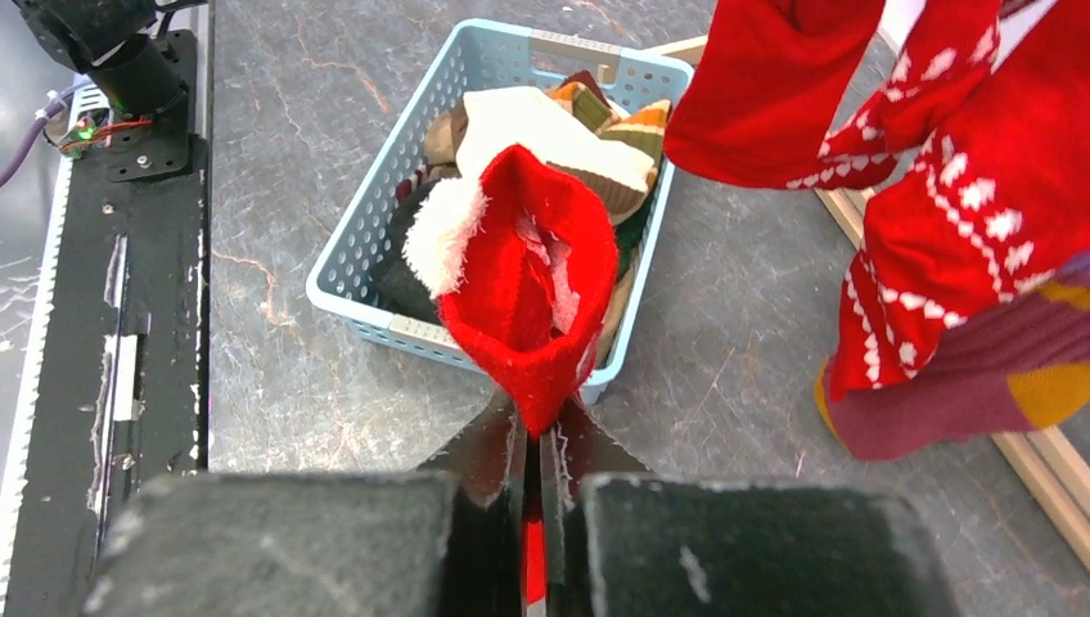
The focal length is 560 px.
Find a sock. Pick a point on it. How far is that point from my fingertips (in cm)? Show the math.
Where the fingertips would meet: pixel (536, 373), depth ≈ 15.0 cm
Sock: pixel (509, 243), depth ≈ 12.3 cm
Ahead = object depth − fingertip depth = 12.3 − 15.0 = -2.7 cm
Right of the fingertips ≈ -0.6 cm
Down from the fingertips ≈ -3.2 cm
Total distance = √(ahead² + right² + down²) = √((-2.7)² + (-0.6)² + (-3.2)²) = 4.2 cm
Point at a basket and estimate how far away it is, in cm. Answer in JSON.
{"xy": [490, 57], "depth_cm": 49.7}
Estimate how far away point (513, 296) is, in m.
0.119
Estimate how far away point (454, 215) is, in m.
0.112
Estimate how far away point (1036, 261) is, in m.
0.206
